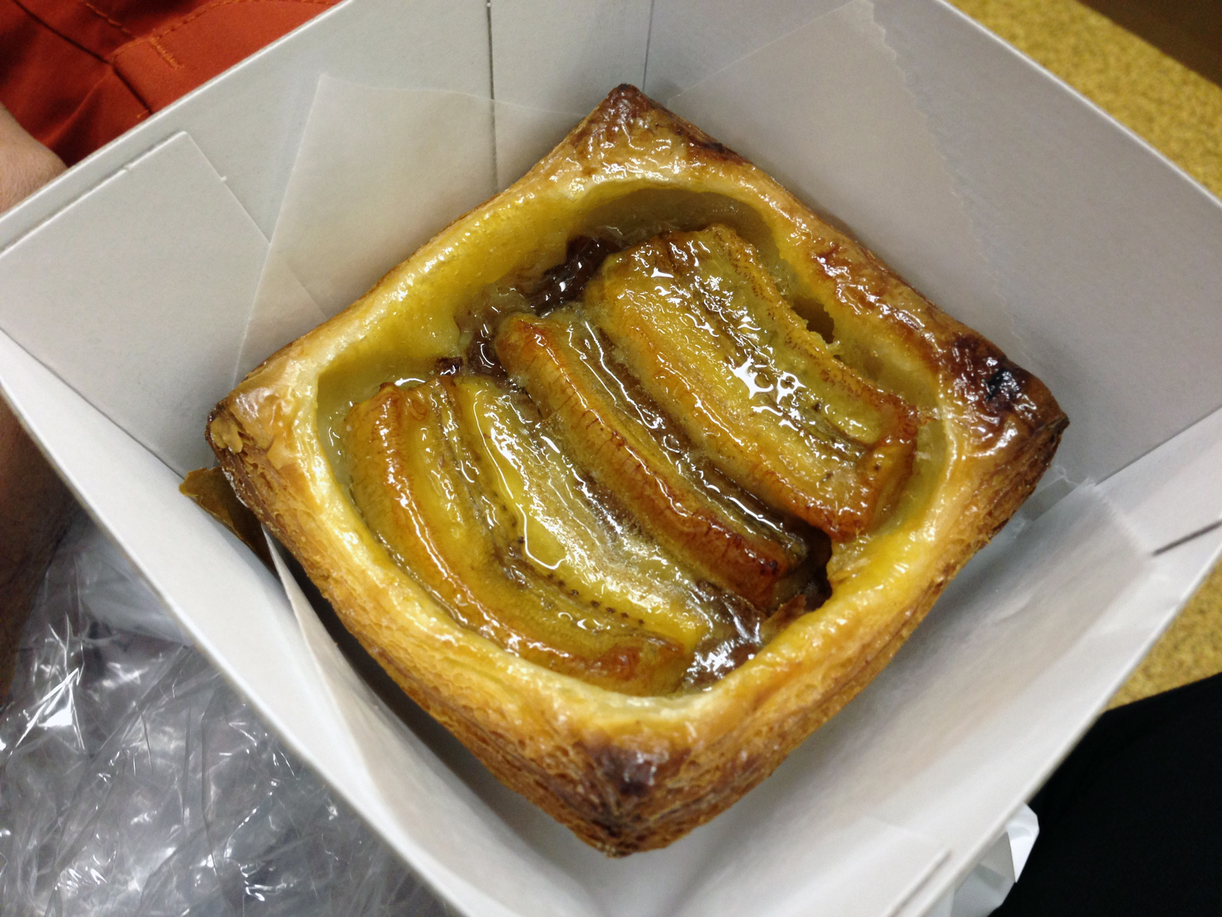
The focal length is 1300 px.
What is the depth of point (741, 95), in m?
0.223
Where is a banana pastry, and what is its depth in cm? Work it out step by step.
Location: (635, 471)
Edges: (244, 501), (1063, 428)
Span in pixels = √((1063 - 244)² + (501 - 428)²) = 822 px
True span ≈ 12.5 cm
Distance from the camera = focal length × true span / span in pixels = 1300 × 12.5 / 822 = 19.8 cm
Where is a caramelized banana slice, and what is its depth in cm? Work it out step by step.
Location: (481, 562)
Edges: (349, 412), (630, 694)
Span in pixels = √((630 - 349)² + (694 - 412)²) = 398 px
True span ≈ 5.9 cm
Distance from the camera = focal length × true span / span in pixels = 1300 × 5.9 / 398 = 19.3 cm
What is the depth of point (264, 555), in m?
0.206
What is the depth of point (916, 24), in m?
0.197
